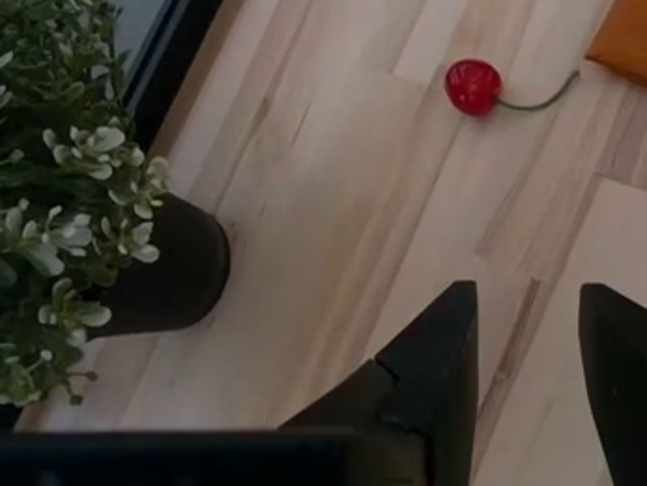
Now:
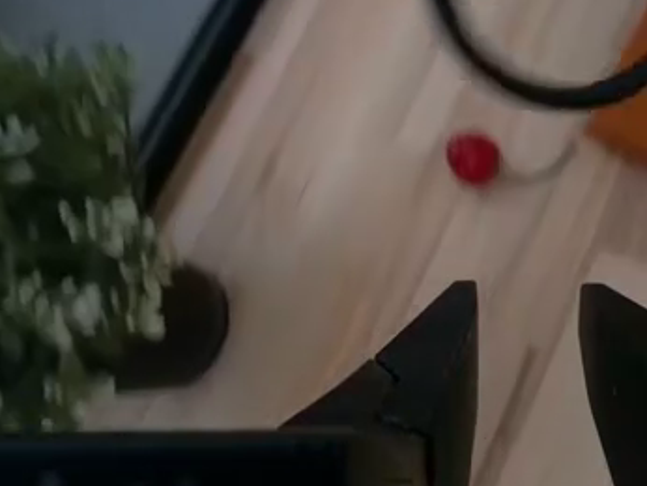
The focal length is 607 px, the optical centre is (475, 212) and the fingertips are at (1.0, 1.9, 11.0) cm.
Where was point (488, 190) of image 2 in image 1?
[488, 121]
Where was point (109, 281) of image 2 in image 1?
[100, 213]
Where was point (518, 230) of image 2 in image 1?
[520, 160]
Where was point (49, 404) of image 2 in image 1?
[45, 333]
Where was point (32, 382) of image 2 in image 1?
[27, 312]
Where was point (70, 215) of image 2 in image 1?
[55, 142]
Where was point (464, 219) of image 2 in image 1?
[464, 150]
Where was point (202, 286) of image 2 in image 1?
[201, 226]
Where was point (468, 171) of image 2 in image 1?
[467, 104]
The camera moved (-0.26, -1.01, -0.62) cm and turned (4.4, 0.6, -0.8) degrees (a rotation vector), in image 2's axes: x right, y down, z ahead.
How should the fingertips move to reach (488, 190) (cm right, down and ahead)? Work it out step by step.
In image 1: (488, 121)
Lens distortion: small
Corrected for the turn = (488, 121) rotated by (-4.4, -0.6, 0.8) degrees = (482, 168)
Shift in y = 168 − 190 = -22 px
Pixels from centre = 168 − 212 = -44 px
Depth = (focal length × move down − pixels from centre × move ahead) / shift = (607 × (-1.01) − (-44) × (-0.62)) / (-22) = (-613.07 − 27.28) / (-22) = -640.35 / (-22) = 29.1 cm
Right of the camera = (x − centre x) × depth / focal length = (488 − 475) × 29.1 / 607 = 0.6 cm
Down from the camera = (y − centre y) × depth / focal length = (190 − 212) × 29.1 / 607 = -1.1 cm
Offset = (right, down, depth) − fingertips = (0.6, -1.1, 29.1) − (1.0, 1.9, 11.0) = (-0.4, -3.0, 18.1) cm
If I closed now, would that point be between the fingertips? no
